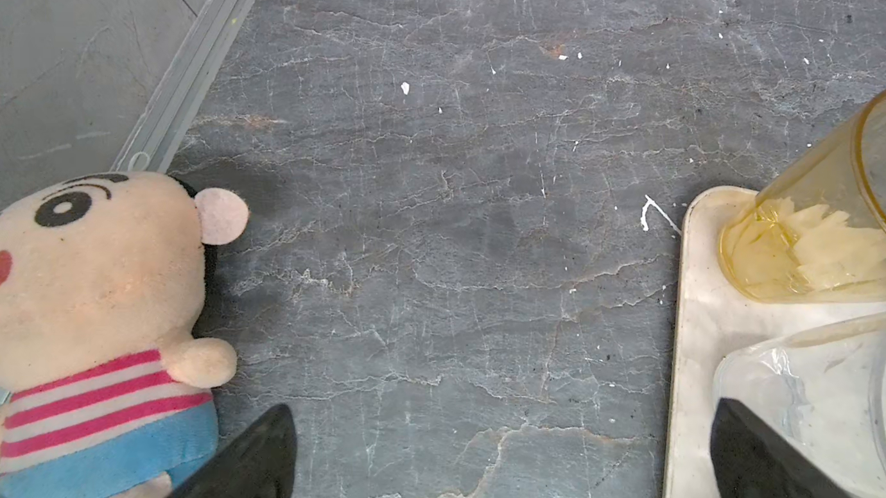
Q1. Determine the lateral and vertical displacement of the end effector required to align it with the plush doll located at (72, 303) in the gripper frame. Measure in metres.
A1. left 0.200 meters, down 0.045 meters

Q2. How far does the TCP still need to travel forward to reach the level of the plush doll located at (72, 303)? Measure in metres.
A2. roughly 0.093 meters

